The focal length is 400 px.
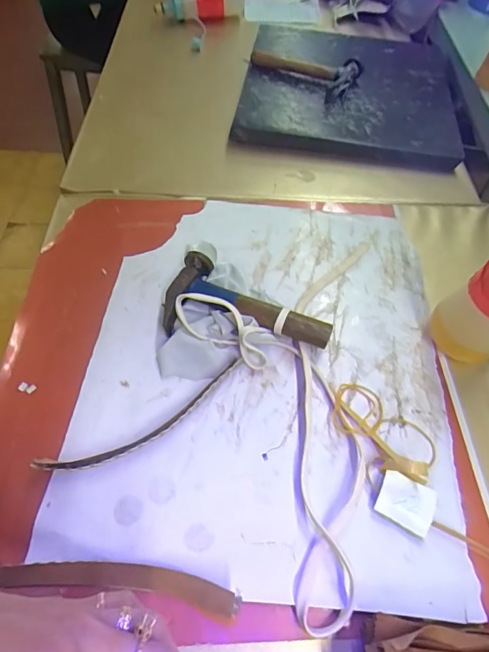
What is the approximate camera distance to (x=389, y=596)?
0.918 feet

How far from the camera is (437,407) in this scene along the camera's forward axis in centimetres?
36.0

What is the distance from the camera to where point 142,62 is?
1.867 ft

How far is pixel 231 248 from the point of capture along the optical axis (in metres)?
0.444

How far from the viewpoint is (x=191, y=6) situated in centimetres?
69.4

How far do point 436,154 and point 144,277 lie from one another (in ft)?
1.342

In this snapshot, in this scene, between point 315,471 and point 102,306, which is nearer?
point 315,471

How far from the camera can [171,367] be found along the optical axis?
0.361 metres

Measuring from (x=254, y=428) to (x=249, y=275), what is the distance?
161 millimetres

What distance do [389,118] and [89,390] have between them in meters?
0.530

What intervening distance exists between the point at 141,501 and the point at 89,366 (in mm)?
127

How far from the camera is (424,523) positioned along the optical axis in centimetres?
30.3

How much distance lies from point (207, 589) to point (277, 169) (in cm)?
45.8

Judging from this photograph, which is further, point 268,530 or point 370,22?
point 370,22

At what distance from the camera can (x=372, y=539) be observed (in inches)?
11.75

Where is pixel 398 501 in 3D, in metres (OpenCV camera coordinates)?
(0.118, 0.135, 0.310)

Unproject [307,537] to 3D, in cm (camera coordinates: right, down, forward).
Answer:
(4.7, 15.8, 30.1)

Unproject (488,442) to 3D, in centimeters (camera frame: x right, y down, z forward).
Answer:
(21.2, 10.1, 35.1)

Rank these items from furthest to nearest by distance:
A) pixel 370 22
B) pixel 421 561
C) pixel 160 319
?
1. pixel 370 22
2. pixel 160 319
3. pixel 421 561

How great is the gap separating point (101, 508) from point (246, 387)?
148 mm

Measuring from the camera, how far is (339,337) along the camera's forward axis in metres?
0.391

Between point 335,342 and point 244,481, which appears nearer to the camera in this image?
point 244,481

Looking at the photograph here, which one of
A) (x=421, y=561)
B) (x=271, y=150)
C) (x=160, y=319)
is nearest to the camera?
(x=421, y=561)
